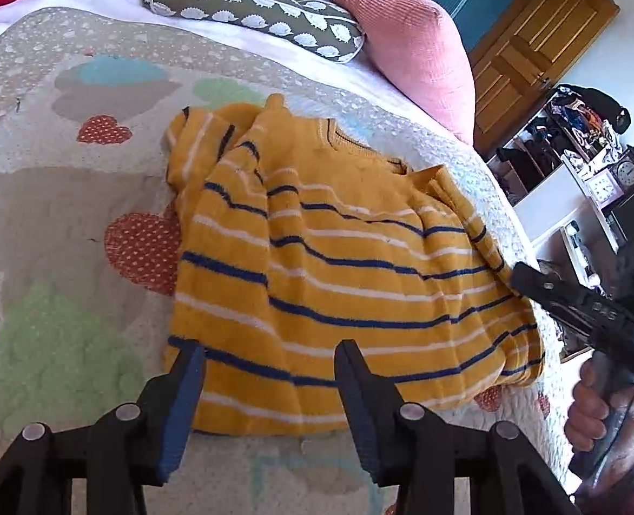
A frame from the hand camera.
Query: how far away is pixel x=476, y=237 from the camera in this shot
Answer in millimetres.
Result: about 306 millimetres
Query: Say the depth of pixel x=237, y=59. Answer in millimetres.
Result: about 357 millimetres
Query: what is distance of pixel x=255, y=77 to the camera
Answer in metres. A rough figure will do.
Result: about 0.35 metres
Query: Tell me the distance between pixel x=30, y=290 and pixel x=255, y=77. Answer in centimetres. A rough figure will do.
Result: about 33 centimetres
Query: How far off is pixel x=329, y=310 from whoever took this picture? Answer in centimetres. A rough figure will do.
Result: about 20 centimetres
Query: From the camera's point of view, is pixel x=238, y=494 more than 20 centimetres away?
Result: no
